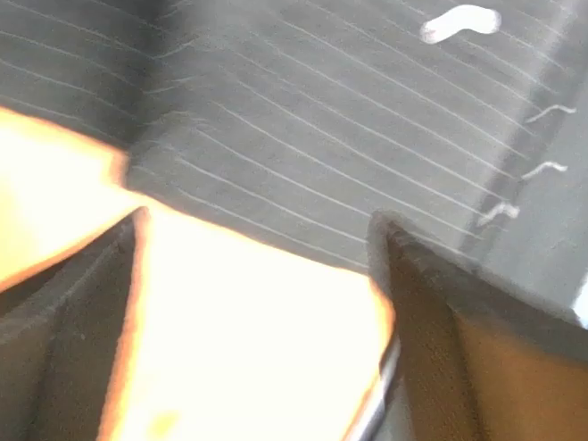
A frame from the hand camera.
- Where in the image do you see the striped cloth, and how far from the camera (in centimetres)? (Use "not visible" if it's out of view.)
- (313, 106), 29.5 cm
